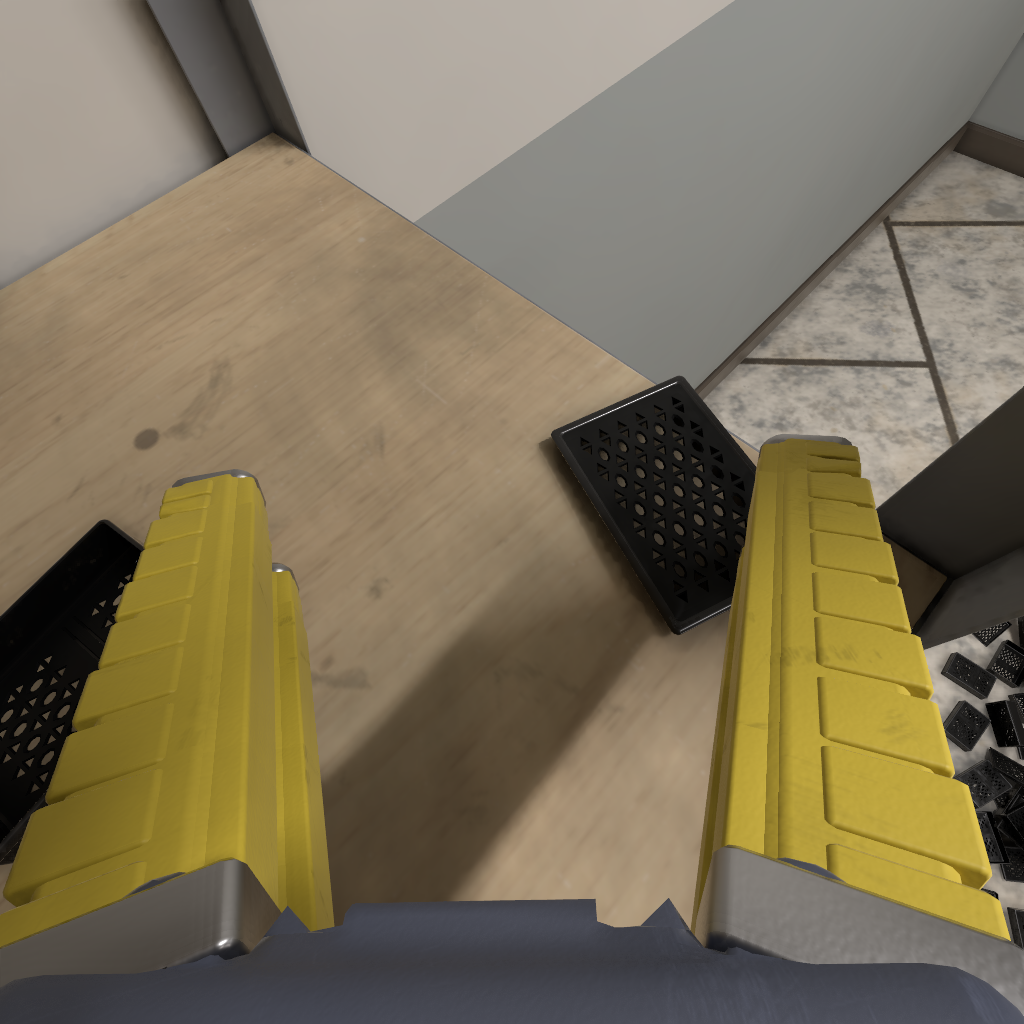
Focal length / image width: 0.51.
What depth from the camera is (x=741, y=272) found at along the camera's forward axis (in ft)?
4.142

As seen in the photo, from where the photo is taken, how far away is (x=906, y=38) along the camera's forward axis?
3.608 feet

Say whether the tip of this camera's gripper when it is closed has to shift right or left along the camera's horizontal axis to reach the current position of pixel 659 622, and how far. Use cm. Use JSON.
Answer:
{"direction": "right", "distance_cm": 5.4}

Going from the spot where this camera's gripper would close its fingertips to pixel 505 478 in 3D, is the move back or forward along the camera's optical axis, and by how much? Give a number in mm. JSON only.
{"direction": "forward", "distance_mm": 81}

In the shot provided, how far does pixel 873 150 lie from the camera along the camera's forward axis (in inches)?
55.84

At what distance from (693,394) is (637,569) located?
0.083 metres

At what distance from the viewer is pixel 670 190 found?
80.1cm

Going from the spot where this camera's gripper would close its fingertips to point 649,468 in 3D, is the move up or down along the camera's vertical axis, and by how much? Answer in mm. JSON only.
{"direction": "up", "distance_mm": 20}

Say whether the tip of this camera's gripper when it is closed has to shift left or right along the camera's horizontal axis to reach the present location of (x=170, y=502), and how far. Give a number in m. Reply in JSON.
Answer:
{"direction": "left", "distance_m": 0.076}

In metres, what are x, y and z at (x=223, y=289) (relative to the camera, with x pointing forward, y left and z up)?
(0.290, 0.153, 0.118)

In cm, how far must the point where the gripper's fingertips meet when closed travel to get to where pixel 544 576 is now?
6.6

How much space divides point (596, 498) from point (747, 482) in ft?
0.192

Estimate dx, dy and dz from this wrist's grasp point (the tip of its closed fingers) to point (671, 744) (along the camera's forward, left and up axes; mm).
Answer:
(33, -53, -74)

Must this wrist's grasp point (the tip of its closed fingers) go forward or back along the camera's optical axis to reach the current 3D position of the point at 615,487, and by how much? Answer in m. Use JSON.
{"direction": "forward", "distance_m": 0.067}

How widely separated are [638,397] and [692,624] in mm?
98

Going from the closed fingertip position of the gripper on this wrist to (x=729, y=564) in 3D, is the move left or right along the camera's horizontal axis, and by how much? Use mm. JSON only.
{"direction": "right", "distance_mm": 79}

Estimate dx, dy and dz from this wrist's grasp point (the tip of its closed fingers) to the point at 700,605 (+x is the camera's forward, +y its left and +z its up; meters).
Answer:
(0.044, -0.067, -0.030)

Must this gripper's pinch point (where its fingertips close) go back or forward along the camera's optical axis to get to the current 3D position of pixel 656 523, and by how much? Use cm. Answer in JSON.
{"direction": "forward", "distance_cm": 5.9}

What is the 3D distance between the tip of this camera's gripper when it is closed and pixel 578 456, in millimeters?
83

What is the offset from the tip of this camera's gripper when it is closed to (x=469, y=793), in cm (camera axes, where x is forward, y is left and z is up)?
(3.1, 1.3, -8.9)
